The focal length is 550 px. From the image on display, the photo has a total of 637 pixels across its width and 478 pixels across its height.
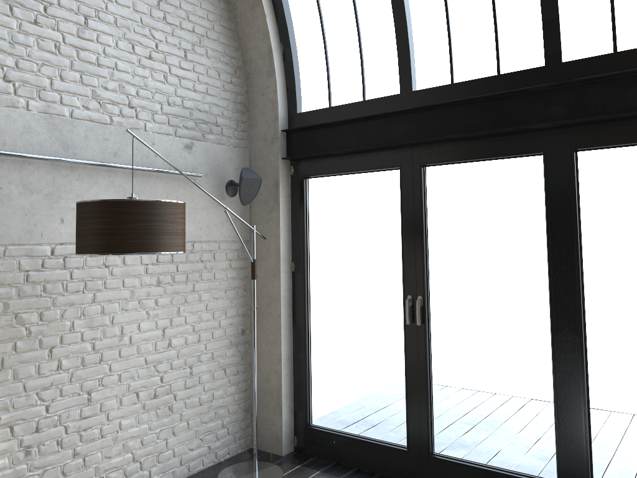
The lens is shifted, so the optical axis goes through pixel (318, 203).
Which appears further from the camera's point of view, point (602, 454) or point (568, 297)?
point (602, 454)

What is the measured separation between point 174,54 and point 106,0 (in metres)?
0.61

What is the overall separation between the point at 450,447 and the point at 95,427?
2.78 m

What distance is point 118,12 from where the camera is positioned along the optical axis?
3.78 meters

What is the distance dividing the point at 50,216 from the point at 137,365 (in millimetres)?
1178

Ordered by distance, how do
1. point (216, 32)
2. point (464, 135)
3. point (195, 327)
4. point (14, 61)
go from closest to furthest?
point (14, 61) → point (464, 135) → point (195, 327) → point (216, 32)

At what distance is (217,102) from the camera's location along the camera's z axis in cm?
448

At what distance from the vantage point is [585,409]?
10.6 ft

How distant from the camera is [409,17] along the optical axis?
4.00 meters

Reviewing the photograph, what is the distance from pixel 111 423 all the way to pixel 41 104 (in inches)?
81.4

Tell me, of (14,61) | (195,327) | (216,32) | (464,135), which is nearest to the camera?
(14,61)

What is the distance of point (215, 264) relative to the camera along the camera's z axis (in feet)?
14.4

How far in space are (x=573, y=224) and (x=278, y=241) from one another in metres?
2.22

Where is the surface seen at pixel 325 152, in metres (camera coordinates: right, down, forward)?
(0.05, -0.40, 4.31)

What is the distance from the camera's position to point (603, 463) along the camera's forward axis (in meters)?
4.15

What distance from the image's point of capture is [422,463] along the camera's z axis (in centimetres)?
383

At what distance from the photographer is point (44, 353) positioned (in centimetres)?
325

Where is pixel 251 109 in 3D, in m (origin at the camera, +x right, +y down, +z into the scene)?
(-0.58, -0.81, 4.76)

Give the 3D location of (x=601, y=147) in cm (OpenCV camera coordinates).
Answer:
(167, -33, 325)

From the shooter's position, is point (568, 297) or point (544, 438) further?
point (544, 438)

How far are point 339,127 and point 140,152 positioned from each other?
1501mm

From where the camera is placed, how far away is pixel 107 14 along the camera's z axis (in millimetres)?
3719

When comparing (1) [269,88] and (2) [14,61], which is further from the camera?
(1) [269,88]
